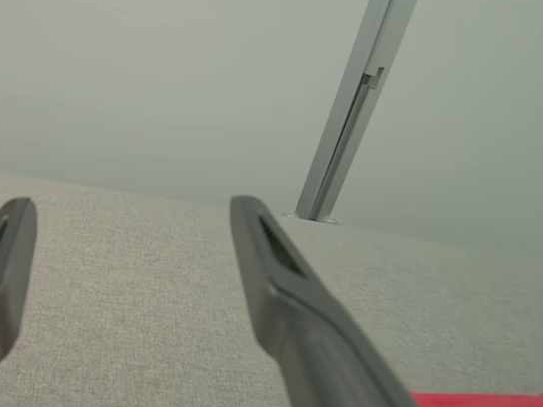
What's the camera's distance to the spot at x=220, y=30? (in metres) Depth: 0.689 metres.
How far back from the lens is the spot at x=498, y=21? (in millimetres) The depth is 799 millimetres.
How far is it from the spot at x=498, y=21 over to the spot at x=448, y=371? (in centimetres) I get 61.6 centimetres.
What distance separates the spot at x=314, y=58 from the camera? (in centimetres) Maybe 74.9 centimetres.
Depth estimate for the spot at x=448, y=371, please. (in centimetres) Maybe 36.7 centimetres.
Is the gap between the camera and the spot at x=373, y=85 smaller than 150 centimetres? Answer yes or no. Yes.
